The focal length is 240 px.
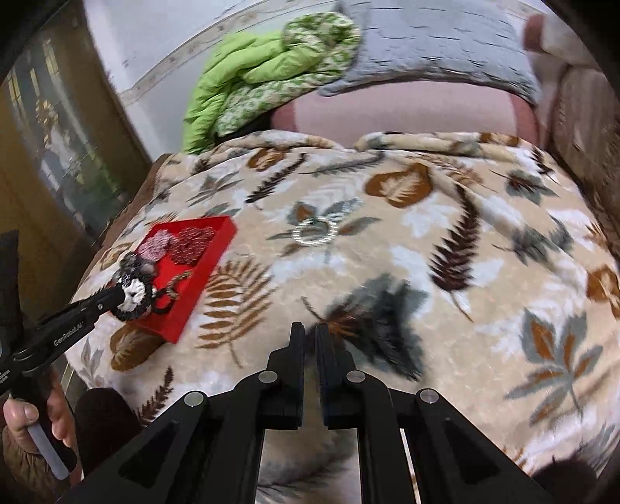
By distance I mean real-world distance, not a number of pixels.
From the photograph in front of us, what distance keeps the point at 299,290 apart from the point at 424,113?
21.32 inches

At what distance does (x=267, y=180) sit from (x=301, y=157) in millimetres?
120

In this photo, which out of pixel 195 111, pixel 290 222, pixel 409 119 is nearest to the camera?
pixel 290 222

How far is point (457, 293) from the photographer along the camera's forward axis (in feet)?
0.755

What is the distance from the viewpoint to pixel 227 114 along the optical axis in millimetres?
633

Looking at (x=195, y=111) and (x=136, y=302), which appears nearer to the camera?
(x=136, y=302)

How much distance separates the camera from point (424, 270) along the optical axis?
0.247m

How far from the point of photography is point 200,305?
320 mm

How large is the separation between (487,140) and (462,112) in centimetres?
9.6

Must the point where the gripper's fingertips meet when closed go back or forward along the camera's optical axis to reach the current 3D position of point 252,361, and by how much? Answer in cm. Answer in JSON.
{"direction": "forward", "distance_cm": 11.3}

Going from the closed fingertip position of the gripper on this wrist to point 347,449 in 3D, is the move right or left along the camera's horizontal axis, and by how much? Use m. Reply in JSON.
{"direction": "right", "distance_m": 0.036}

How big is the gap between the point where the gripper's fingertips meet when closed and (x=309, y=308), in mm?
148

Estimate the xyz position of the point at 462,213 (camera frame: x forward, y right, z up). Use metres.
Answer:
(0.307, 0.245, 0.084)

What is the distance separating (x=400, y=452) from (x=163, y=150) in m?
1.520

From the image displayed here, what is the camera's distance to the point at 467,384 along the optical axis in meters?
0.163

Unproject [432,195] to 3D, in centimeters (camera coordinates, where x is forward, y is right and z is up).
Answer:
(34.9, 21.4, 12.1)

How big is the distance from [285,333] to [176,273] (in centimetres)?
25.0

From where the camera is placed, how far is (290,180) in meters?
0.494

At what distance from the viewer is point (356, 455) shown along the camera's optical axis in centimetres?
15.6

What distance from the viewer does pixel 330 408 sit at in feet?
0.221

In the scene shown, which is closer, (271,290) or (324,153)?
(271,290)

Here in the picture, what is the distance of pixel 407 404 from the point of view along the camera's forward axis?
0.066 metres

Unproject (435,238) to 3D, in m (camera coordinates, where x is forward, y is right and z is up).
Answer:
(0.295, 0.180, 0.040)

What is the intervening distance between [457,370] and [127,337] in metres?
0.467

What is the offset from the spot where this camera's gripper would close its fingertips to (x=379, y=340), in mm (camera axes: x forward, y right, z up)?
(97, 73, -39)

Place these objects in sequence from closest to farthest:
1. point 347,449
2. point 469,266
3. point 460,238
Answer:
point 347,449 < point 469,266 < point 460,238
